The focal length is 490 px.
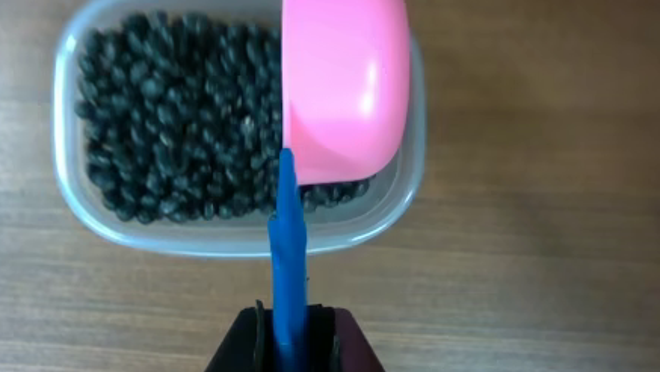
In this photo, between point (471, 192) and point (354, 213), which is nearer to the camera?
point (354, 213)

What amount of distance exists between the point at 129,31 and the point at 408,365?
23.9 centimetres

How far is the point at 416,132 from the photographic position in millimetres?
219

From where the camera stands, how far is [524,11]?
29.8cm

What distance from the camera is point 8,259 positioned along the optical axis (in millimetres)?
266

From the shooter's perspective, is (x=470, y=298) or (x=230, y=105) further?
(x=470, y=298)

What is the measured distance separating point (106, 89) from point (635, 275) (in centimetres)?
32.2

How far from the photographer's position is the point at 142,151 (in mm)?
214

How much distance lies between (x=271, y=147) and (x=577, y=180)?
0.632ft

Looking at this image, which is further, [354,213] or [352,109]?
[354,213]

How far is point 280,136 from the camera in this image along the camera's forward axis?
0.243m

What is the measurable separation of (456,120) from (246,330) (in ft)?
0.791

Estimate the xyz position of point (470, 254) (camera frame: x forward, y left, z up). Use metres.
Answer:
(0.302, -0.084, -0.041)

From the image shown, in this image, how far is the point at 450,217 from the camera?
0.299 meters

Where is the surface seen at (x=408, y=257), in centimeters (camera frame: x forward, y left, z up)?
(29.7, -4.6, -4.2)

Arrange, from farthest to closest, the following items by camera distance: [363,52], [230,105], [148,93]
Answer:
[230,105], [148,93], [363,52]

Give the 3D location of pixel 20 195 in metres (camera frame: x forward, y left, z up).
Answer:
(0.265, 0.175, -0.006)

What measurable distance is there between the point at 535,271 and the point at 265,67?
0.204 metres

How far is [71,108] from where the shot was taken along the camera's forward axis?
0.200 meters

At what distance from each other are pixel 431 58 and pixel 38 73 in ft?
0.746

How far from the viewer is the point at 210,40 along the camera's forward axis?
22.5 centimetres

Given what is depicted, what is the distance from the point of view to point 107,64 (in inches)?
8.07

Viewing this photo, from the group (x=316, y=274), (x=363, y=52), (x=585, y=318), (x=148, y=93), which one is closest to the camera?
(x=363, y=52)
